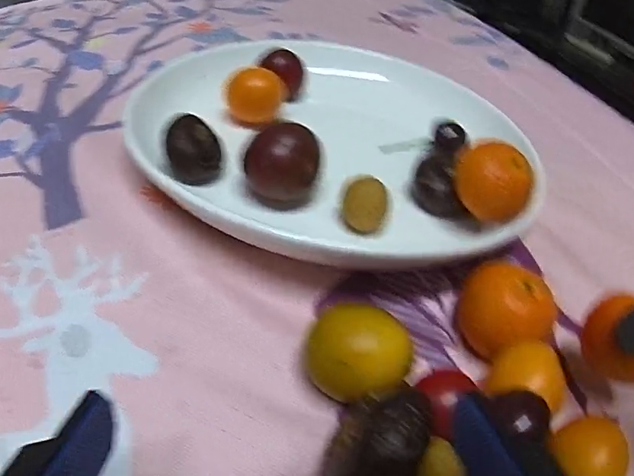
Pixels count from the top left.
What's the length of the vector from the yellow fruit at (x=357, y=350) to the dark brown round fruit at (x=281, y=161) (centimetres)? No need to be exact. Just the number.
11

Find the real distance, not the image one, between the dark wrinkled fruit at (x=193, y=147) and the white oval plate at (x=370, y=109). Answer in centimetres. No need to be exact. Just the number.
16

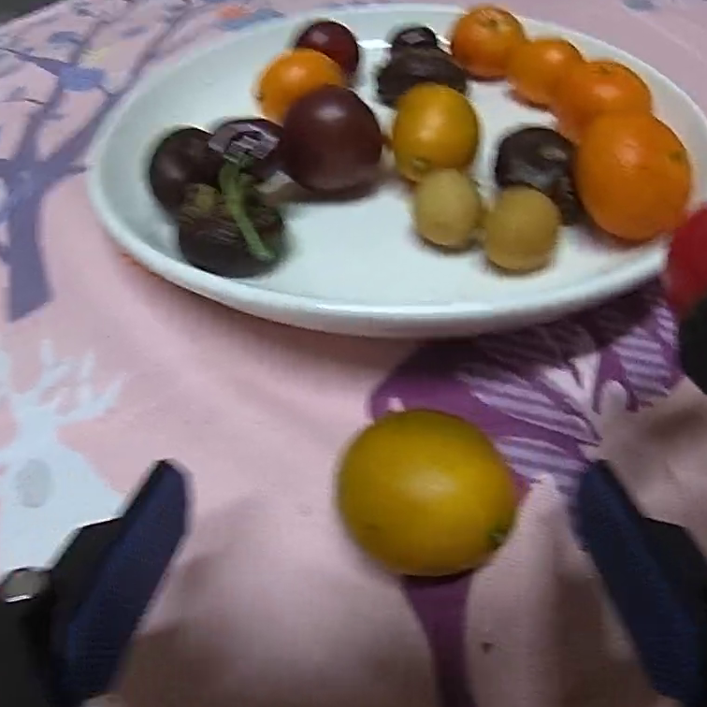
What's the length of the vector from the yellow fruit at (x=426, y=498) to the white plate at (x=359, y=275) (centimetres)? No need to be exact. Just the number.
9

